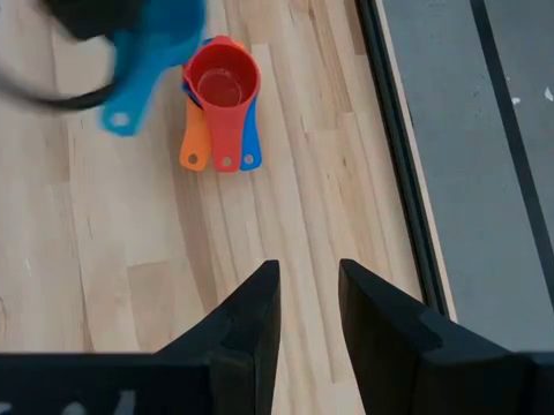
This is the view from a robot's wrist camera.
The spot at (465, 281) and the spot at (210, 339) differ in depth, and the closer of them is the spot at (210, 339).
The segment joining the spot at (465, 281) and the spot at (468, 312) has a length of 0.12 m.
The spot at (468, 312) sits 1.41 m from the camera.
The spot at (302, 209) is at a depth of 0.46 m.
